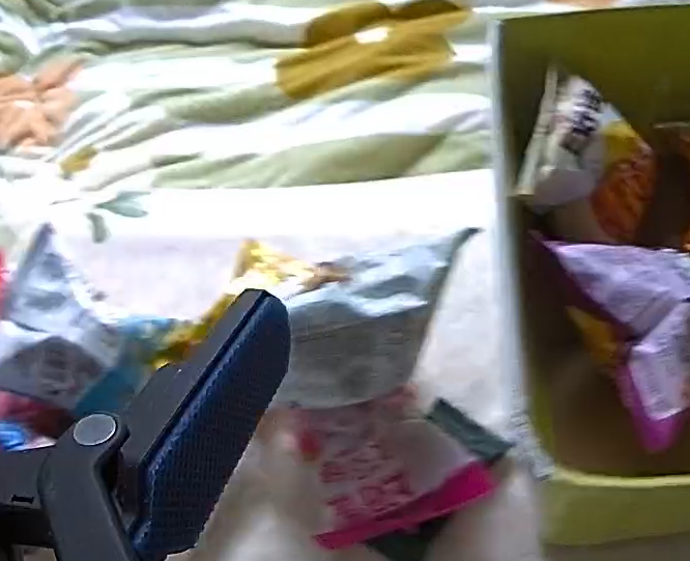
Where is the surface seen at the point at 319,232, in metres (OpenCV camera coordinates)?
(-0.019, -0.035, 0.477)

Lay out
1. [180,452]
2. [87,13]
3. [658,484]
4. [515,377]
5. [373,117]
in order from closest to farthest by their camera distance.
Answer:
[180,452] < [658,484] < [515,377] < [373,117] < [87,13]

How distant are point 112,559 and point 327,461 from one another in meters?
0.277

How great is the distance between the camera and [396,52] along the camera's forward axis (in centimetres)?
84.3

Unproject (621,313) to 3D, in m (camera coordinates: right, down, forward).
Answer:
(0.134, 0.020, 0.296)

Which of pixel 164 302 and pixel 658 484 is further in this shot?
pixel 164 302

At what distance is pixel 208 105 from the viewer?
2.867 feet

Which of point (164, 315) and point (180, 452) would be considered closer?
point (180, 452)

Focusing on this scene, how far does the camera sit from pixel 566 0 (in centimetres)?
87.5

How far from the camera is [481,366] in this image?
38.8cm

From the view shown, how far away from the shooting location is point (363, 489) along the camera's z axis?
0.323 meters

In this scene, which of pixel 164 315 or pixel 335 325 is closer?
pixel 335 325

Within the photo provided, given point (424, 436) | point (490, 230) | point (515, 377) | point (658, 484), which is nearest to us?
point (658, 484)

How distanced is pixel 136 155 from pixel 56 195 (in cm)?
13.5

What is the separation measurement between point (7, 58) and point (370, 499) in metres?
1.086

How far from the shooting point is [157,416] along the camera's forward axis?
92mm

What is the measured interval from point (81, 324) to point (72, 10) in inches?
37.74

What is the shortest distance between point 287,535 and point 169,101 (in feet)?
2.312

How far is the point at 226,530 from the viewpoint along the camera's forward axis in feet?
1.180

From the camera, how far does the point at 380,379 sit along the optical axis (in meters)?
0.319

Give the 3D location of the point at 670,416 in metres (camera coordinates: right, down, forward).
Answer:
(0.143, 0.069, 0.264)

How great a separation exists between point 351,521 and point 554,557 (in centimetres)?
10.8

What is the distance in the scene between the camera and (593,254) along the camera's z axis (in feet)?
1.042
